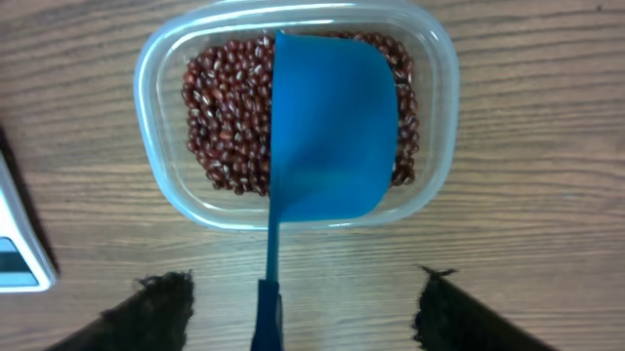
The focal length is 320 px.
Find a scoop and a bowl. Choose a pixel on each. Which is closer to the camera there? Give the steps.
Scoop: pixel (335, 115), depth: about 11.3 cm
Bowl: pixel (229, 19), depth: about 14.3 cm
Comparison: 11.3 < 14.3
Closer: scoop
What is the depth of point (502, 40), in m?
0.210
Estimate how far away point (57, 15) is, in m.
0.208
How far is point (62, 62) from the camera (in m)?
0.218
